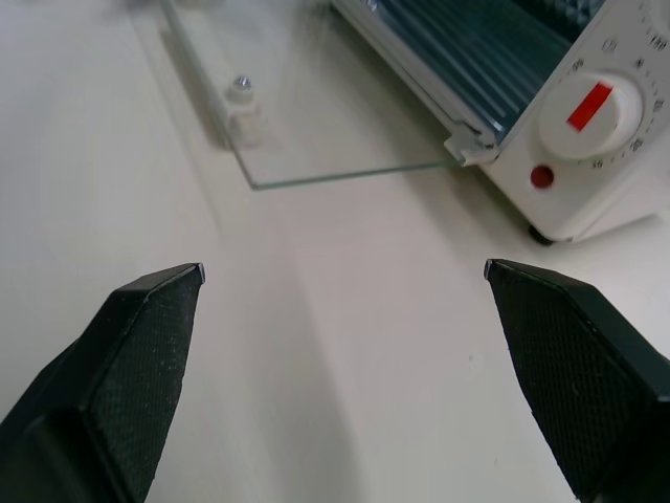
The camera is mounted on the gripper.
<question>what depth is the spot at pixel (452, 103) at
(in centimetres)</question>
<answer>25.8</answer>
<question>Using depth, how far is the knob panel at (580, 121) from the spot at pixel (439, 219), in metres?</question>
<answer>0.080</answer>
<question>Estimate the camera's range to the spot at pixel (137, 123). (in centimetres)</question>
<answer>21.2</answer>
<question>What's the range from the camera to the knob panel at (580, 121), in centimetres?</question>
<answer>18.6</answer>
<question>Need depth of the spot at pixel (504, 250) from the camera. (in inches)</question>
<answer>8.8</answer>
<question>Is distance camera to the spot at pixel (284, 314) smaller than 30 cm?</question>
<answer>yes</answer>
